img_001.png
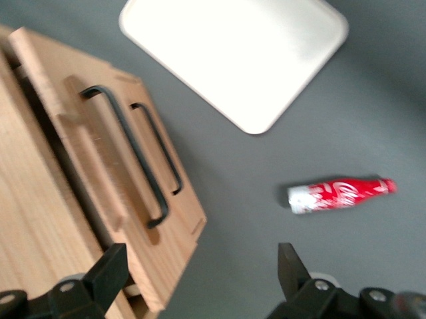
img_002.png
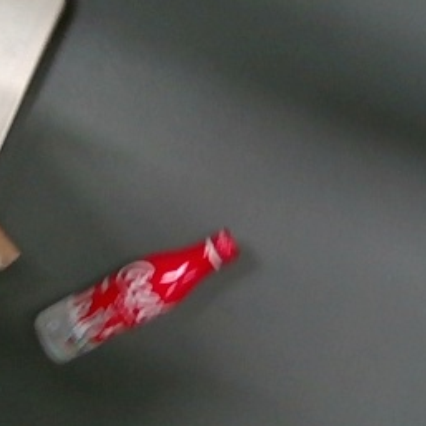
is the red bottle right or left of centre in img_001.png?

right

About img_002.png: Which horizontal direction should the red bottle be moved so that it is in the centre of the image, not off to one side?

right

